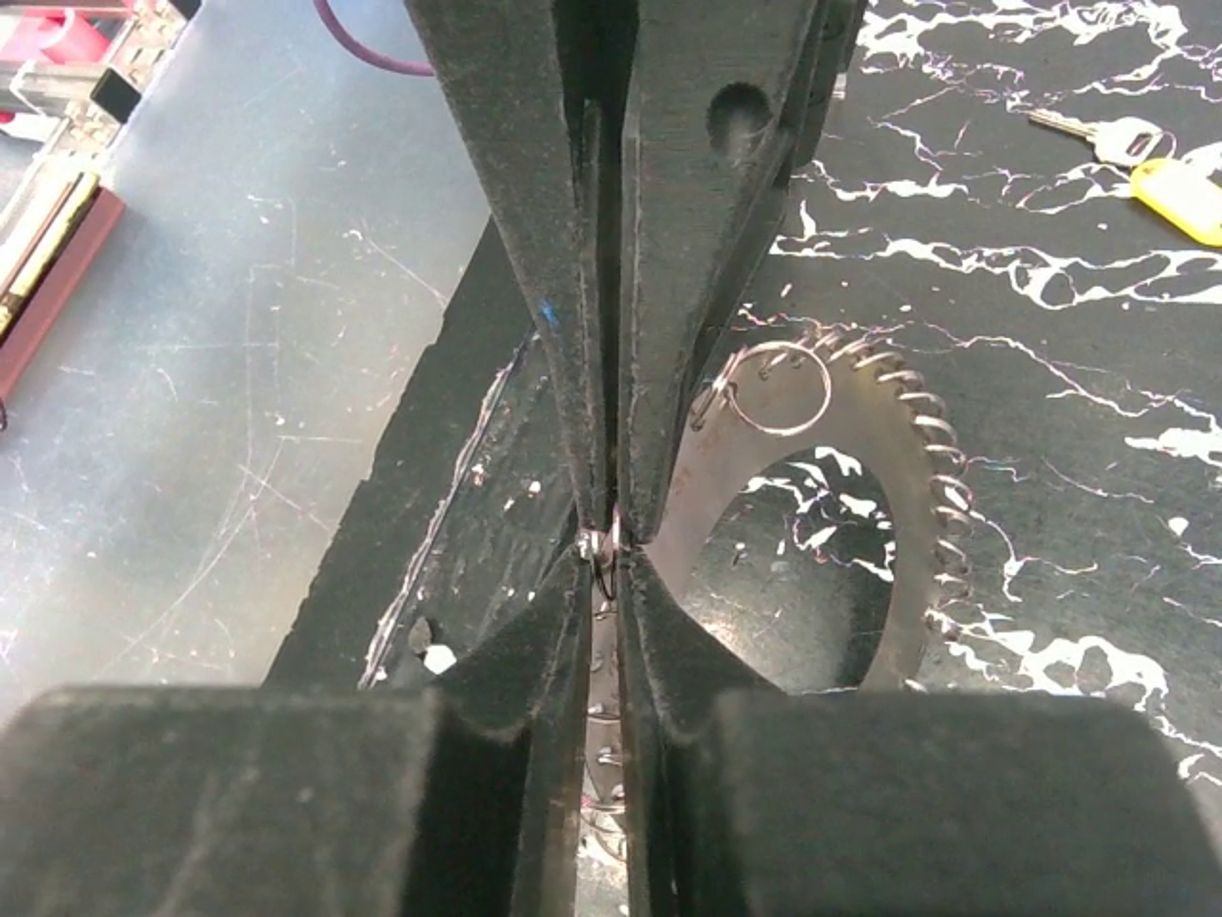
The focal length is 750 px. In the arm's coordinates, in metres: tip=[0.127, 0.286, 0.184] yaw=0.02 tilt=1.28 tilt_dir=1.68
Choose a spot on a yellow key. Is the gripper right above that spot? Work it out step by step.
Yellow key: at (1169, 186)
Going straight down, the gripper lands at: (604, 565)
Error right in the image ≈ 0.196 m
Error up in the image ≈ 0.187 m
Image right, in the arm's axes = (cos(yaw), sin(yaw)) = (cos(0.02), sin(0.02)) = (1.000, 0.020)
Image up, in the arm's axes = (-sin(yaw), cos(yaw)) = (-0.020, 1.000)
Move = error right × image right + error up × image up = 0.196 × (1.000, 0.020) + 0.187 × (-0.020, 1.000) = (0.192, 0.191) m
New position = tip + move = (0.127, 0.286) + (0.192, 0.191) = (0.319, 0.477) m
Distance to move = √(0.192² + 0.191²) = 0.271 m
Lined up (within 0.02 m)? 0.271 ≥ 0.02, so no
